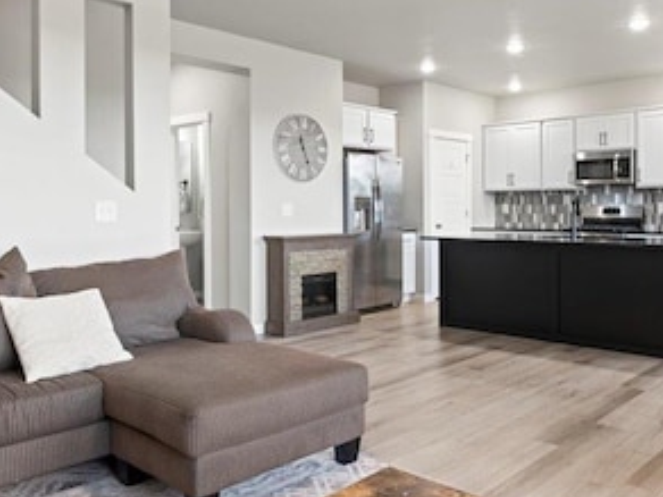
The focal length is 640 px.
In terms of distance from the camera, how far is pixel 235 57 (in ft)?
19.5

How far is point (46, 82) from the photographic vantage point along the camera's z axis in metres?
3.83

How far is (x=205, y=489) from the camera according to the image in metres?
2.55

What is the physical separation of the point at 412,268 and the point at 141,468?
5.81 metres

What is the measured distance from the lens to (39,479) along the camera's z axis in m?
3.12

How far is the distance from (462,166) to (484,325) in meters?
3.30

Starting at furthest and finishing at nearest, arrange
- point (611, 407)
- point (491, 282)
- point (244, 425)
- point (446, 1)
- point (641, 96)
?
1. point (641, 96)
2. point (491, 282)
3. point (446, 1)
4. point (611, 407)
5. point (244, 425)

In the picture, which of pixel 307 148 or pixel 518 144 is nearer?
pixel 307 148

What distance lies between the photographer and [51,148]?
3854 mm

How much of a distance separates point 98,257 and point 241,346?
1.28 metres

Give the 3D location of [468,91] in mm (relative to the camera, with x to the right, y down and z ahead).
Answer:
(1960, -2211, 8752)

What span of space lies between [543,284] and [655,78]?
3.79 metres

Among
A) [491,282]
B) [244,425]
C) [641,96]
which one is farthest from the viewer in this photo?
[641,96]

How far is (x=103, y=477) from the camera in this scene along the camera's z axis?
3118 mm

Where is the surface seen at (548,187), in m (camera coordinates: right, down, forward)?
(2.89, -0.82, 8.19)

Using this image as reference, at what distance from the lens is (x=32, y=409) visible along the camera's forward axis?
2756 mm

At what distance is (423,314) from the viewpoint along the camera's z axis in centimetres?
728

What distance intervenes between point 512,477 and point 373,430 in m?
0.90

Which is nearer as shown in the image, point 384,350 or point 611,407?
point 611,407

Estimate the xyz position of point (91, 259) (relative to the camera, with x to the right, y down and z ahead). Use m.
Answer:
(-1.41, 0.05, 4.07)

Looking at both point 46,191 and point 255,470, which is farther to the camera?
point 46,191

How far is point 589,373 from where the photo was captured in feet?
14.8

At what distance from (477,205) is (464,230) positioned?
54 cm
